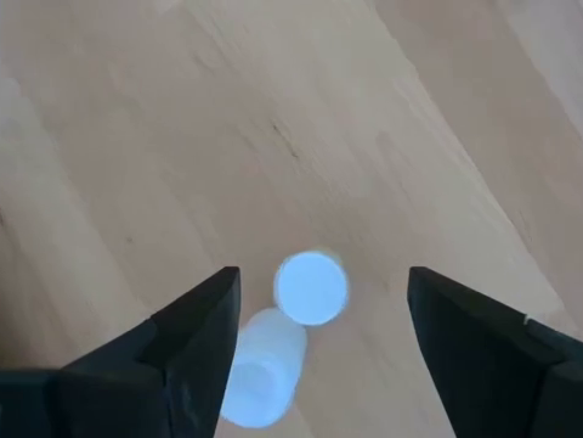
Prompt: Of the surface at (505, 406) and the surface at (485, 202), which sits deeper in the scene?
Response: the surface at (485, 202)

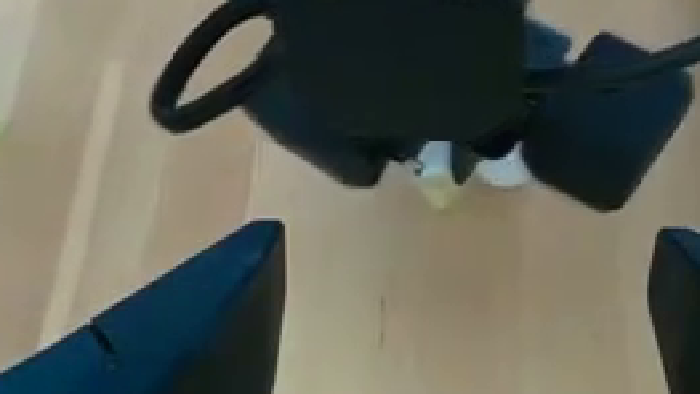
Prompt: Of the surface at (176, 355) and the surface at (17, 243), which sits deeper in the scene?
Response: the surface at (17, 243)

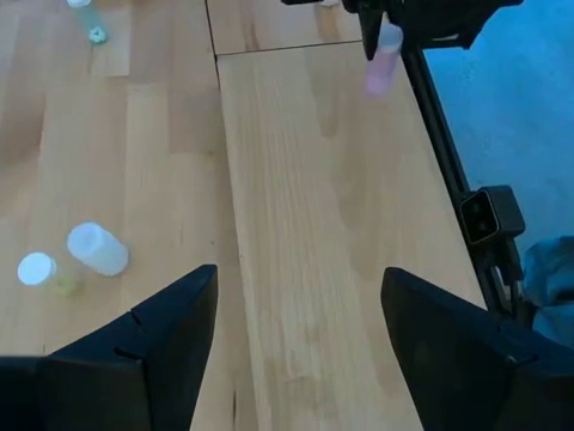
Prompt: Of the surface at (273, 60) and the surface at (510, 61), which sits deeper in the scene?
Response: the surface at (510, 61)

